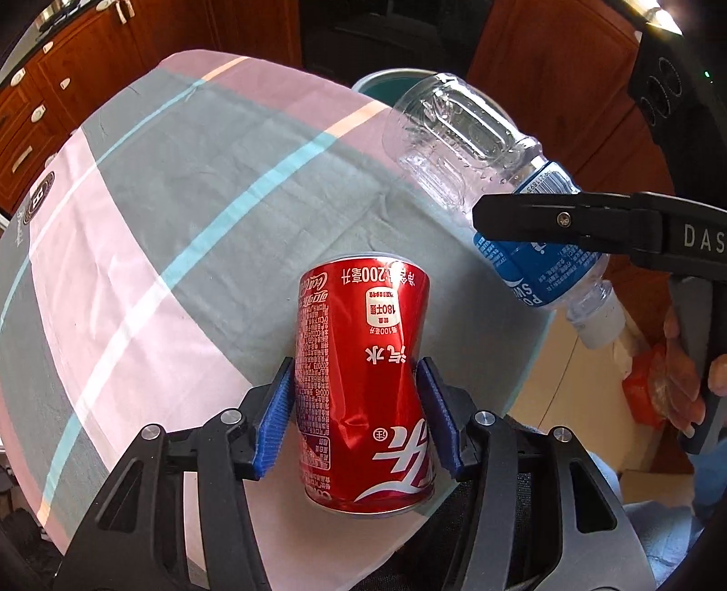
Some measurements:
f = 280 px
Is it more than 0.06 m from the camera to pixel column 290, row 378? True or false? true
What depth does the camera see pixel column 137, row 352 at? 13.0 cm
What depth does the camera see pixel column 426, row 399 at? 9.1 cm
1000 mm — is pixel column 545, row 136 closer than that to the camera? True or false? true
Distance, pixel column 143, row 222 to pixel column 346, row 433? 19.7 cm
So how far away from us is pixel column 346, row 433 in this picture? 8.0 cm
